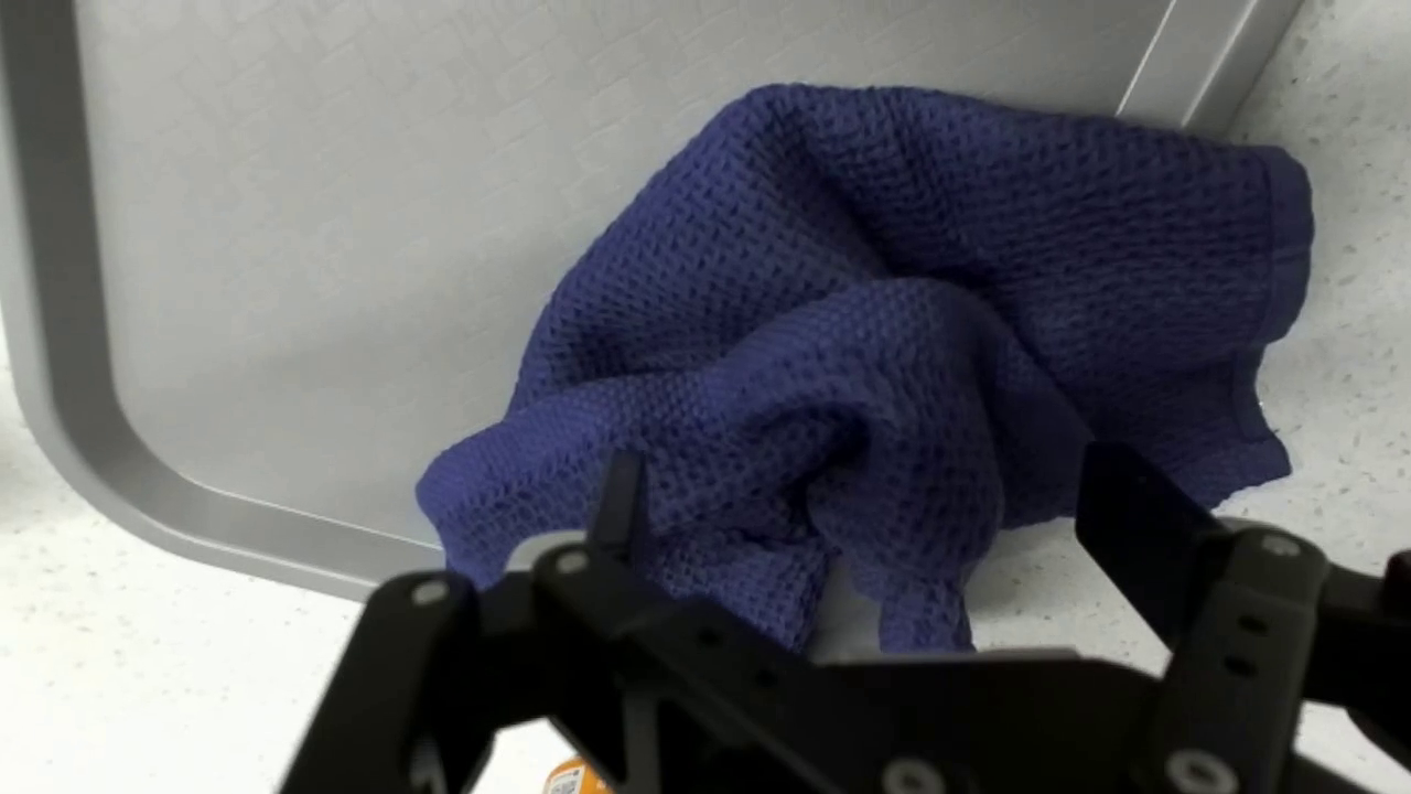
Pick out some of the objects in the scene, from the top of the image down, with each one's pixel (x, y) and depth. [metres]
- gray tray: [265, 261]; 0.240 m
- blue cloth: [887, 332]; 0.184 m

